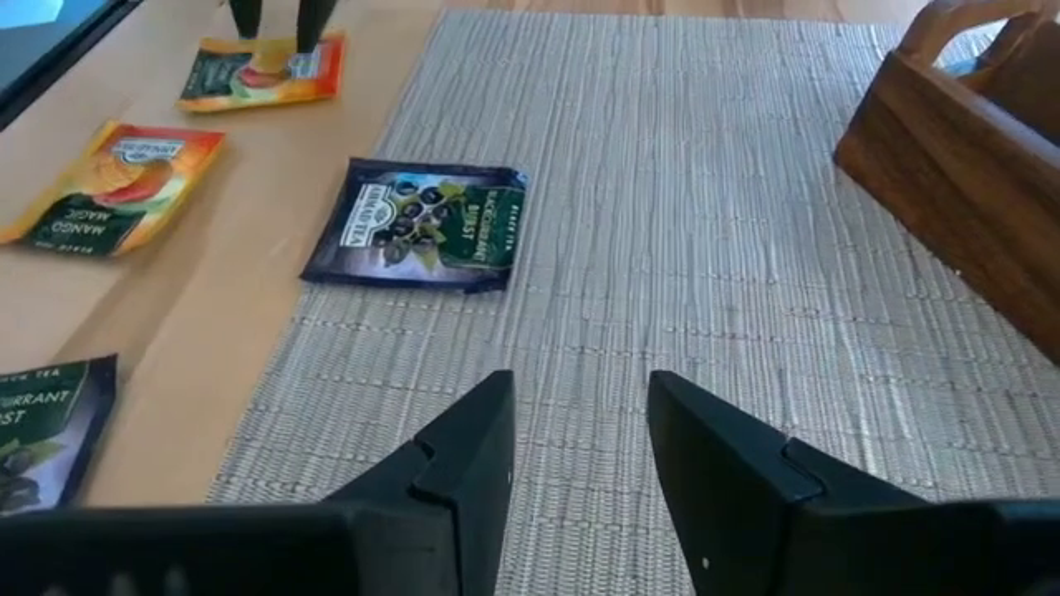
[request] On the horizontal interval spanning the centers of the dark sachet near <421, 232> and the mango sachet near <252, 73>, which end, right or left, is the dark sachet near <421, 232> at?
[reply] right
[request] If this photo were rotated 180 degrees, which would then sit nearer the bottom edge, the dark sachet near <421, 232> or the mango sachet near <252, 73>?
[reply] the mango sachet
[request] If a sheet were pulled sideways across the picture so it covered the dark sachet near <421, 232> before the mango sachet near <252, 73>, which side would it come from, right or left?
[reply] right
